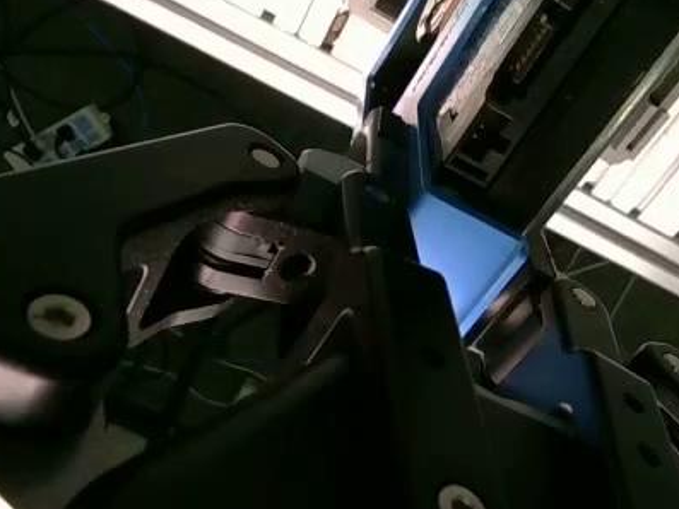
**How far is pixel (476, 45) from where the picture was taken? Roughly is fine. Tell me briefly.**
About 144 millimeters.

**Pixel (255, 187) is how far from the disk at (513, 5)? Roughly is fine. Tell me briefly.**
~66 millimeters

**Say which is nearer to the lens: the disk at (513, 5) or pixel (200, 40). Answer in a sentence.**
The disk at (513, 5) is closest.

**Is pixel (69, 371) further away from the camera than pixel (570, 38)? Write 1 for yes and 0 for no.**
0

